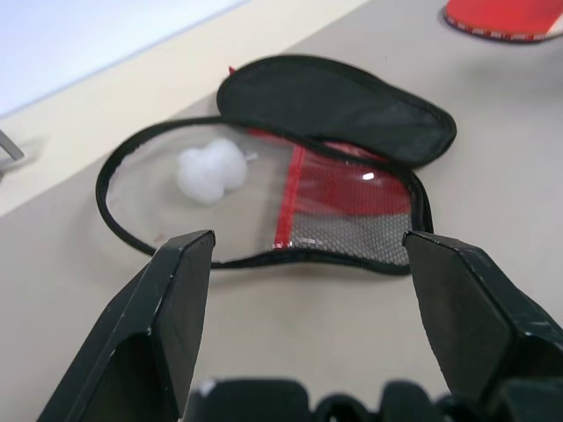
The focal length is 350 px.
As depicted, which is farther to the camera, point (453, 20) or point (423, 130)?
point (453, 20)

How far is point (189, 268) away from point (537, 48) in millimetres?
503

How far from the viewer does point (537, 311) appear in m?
0.062

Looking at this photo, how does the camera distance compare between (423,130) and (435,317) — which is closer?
(435,317)

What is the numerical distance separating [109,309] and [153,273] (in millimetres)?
10

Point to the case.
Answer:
(334, 105)

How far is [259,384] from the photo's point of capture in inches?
2.20

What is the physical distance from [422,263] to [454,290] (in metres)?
0.017

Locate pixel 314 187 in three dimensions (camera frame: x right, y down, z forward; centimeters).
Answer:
(2.7, -2.1, 28.8)

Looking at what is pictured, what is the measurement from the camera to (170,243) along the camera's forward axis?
0.083 m

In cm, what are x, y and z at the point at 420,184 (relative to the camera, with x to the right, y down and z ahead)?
(11.4, -2.3, 28.4)

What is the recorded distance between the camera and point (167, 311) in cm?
6.3

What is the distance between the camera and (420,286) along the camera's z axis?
0.094 m

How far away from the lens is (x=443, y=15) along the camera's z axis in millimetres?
475

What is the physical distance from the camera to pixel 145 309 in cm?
6.1

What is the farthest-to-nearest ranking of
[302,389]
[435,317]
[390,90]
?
[390,90] > [435,317] > [302,389]

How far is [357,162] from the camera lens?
0.998 ft

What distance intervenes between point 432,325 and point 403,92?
1.082 feet
